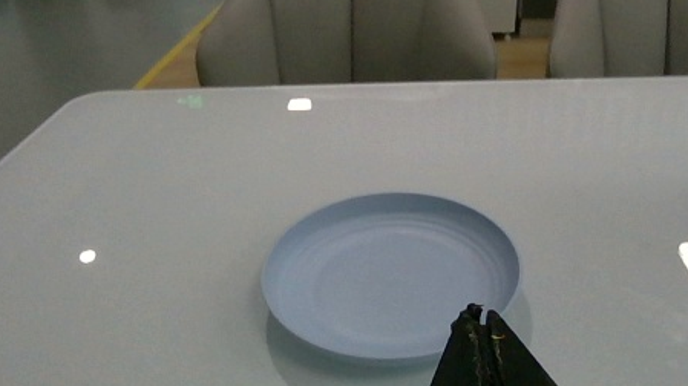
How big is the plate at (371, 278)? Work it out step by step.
Real size ≈ 19.3 cm
Opposite edges: (262, 278), (518, 278)
Size in pixels = 518 − 262 = 256 px
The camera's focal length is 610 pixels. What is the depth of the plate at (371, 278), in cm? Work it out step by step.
Depth = focal length × real size / size in pixels = 610 × 19.3 / 256 = 46.0 cm
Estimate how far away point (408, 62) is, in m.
1.01
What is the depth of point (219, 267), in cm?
51.3
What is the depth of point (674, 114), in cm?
76.1
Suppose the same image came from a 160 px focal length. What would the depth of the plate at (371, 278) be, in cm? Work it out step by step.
Depth = focal length × real size / size in pixels = 160 × 19.3 / 256 = 12.1 cm
